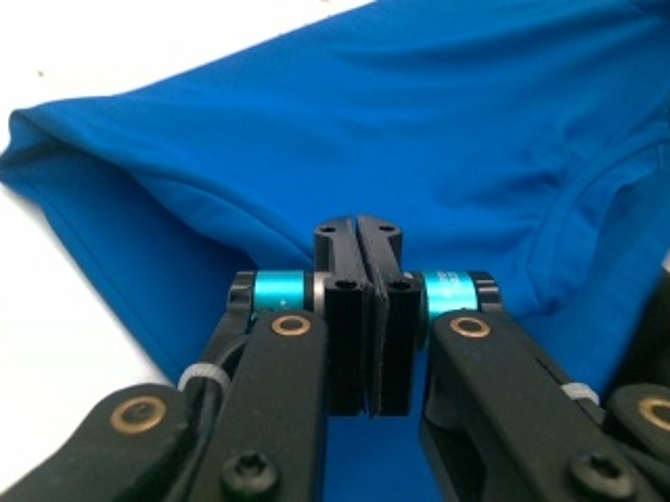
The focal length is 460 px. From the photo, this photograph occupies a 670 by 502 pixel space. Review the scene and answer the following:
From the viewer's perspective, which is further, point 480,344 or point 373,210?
point 373,210

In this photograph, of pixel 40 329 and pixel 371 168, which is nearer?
pixel 40 329

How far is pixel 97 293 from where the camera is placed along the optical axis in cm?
15.8

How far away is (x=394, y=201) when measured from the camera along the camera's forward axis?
0.645 feet

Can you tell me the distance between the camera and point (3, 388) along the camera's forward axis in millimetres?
136

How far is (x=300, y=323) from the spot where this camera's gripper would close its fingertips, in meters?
0.04

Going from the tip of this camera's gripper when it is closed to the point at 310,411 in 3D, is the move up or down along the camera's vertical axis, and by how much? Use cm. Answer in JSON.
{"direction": "down", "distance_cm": 1.8}

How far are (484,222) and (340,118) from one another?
3.21 inches

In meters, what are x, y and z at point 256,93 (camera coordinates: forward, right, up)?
(0.211, -0.037, 0.074)

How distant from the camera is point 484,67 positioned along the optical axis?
0.25 metres

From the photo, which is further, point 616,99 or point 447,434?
point 616,99

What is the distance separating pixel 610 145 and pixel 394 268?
0.21m

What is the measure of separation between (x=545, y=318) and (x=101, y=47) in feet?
0.82

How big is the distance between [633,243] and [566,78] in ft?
0.33

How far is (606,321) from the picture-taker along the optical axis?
0.20 metres

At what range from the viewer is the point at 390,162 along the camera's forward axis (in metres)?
0.21

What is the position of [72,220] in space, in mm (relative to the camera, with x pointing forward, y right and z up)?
(169, -101, 12)

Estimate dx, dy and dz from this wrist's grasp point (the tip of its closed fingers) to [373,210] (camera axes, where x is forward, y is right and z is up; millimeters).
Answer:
(80, 11, 19)

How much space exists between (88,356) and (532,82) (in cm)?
25.3

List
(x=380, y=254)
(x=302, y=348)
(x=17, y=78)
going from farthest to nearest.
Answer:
(x=17, y=78) > (x=380, y=254) > (x=302, y=348)

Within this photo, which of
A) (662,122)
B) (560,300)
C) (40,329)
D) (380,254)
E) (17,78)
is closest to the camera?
(380,254)

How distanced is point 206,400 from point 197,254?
0.12 metres

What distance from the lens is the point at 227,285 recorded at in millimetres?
168

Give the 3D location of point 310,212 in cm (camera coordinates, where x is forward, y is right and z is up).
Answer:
(18.3, -1.0, 1.6)

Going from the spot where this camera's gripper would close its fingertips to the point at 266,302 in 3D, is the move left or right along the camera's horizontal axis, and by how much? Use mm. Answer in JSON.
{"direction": "left", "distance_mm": 18}

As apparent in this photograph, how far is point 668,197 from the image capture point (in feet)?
0.80

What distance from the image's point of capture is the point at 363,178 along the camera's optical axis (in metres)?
0.20
